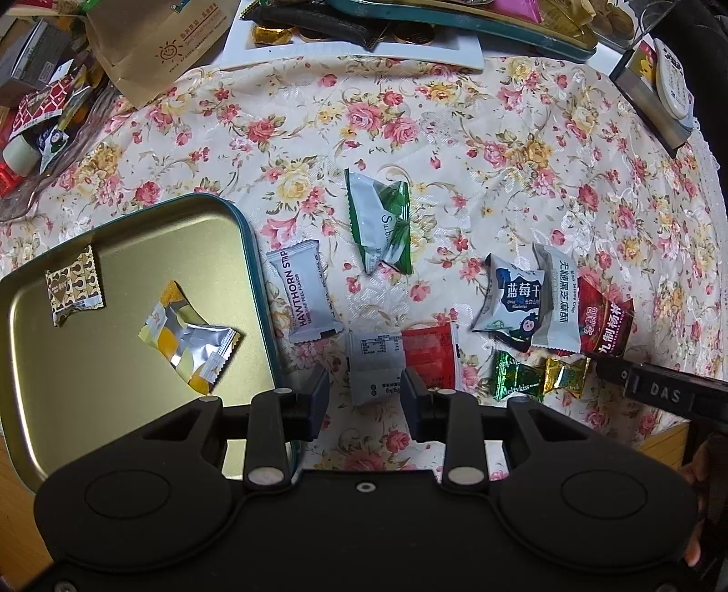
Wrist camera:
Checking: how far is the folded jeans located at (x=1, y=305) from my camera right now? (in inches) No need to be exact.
I don't see any folded jeans in this image.
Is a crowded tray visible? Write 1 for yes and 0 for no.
1
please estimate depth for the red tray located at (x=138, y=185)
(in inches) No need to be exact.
I can't find the red tray in this picture.
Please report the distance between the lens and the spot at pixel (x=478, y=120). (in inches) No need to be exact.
about 10 inches
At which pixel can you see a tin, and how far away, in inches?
(x=254, y=256), 8 inches
